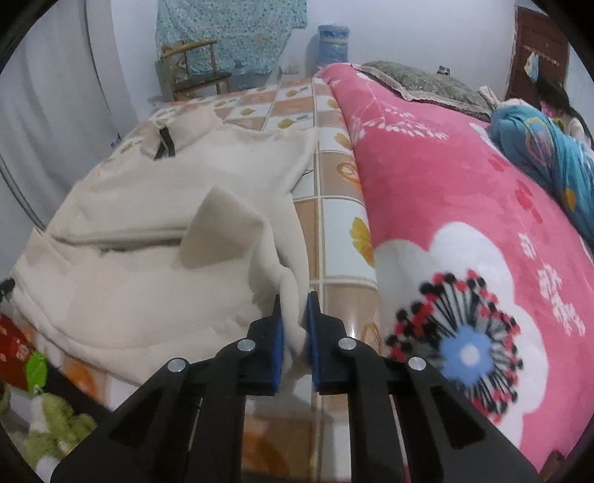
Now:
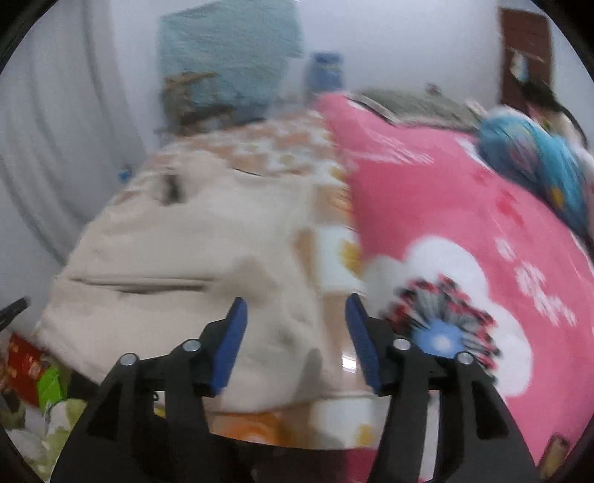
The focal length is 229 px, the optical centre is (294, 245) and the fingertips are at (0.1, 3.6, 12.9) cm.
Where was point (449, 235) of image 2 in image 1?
[475, 224]
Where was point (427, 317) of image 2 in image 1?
[456, 322]
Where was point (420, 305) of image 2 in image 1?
[449, 307]
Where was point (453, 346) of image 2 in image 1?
[481, 358]
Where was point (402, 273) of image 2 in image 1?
[427, 264]
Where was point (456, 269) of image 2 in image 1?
[485, 265]
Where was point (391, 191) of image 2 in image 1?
[408, 166]
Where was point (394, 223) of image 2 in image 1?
[413, 202]
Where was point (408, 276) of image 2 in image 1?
[435, 269]
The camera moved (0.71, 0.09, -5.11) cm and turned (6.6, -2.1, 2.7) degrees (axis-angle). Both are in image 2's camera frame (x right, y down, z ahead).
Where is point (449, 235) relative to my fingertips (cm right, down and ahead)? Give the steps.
Match in image 1: (475, 224)
Lens distortion: too large to triangulate
Depth: about 22.5 cm
Right of the camera: about 18.4 cm
Down from the camera: about -1.1 cm
Offset = (right, down, depth) - fingertips = (18.4, -1.1, 22.5) - (0.1, 3.6, 12.9) = (18.3, -4.7, 9.6) cm
Between the fingers? no
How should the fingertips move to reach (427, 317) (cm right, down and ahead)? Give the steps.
Match in image 1: (456, 322)
Lens distortion: too large to triangulate
Depth: about 16.5 cm
Right of the camera: about 11.5 cm
Down from the camera: about 6.2 cm
Offset = (right, down, depth) - fingertips = (11.5, 6.2, 16.5) - (0.1, 3.6, 12.9) = (11.4, 2.6, 3.6) cm
Between the fingers? no
